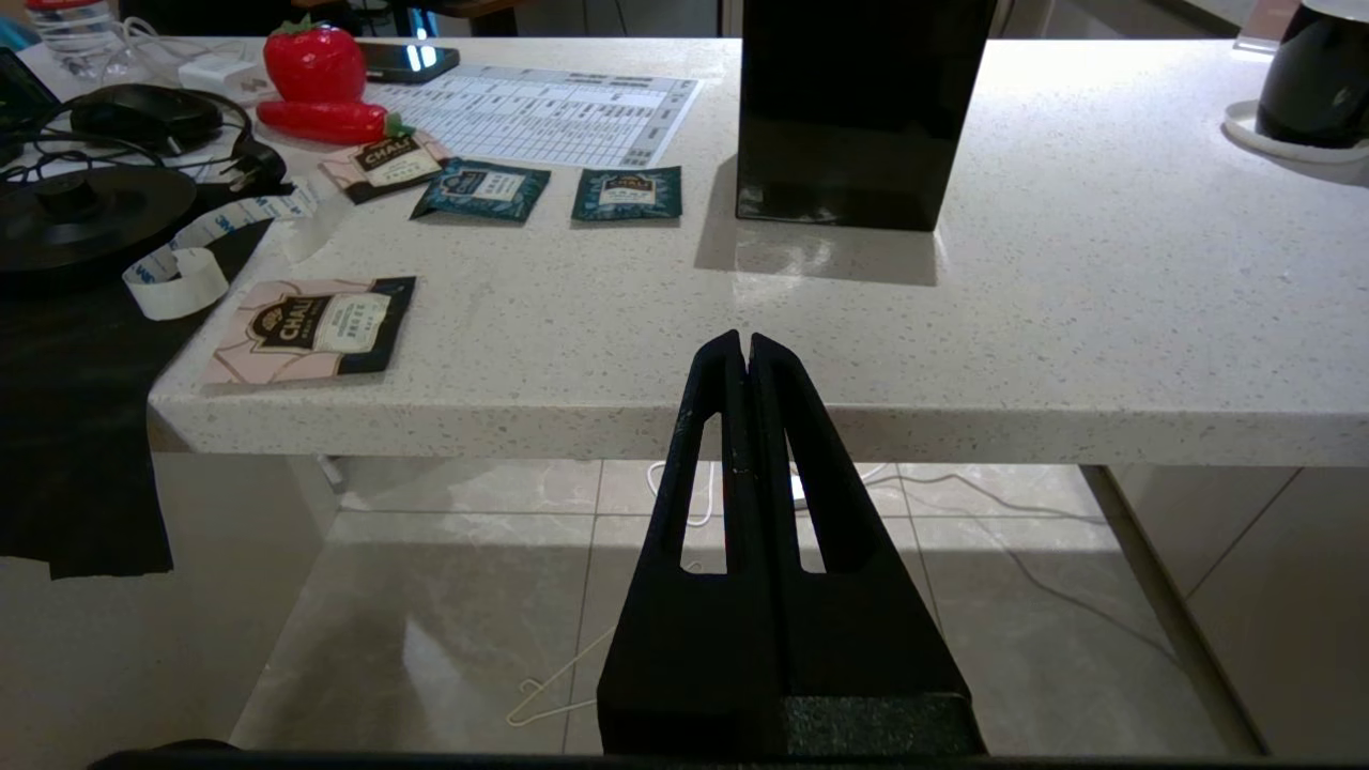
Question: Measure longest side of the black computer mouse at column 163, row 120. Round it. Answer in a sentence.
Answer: My estimate is 0.11 m.

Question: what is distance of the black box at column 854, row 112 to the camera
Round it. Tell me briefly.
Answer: Looks like 0.42 m.

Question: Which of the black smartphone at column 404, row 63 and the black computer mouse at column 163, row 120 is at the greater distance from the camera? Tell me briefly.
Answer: Probably the black smartphone.

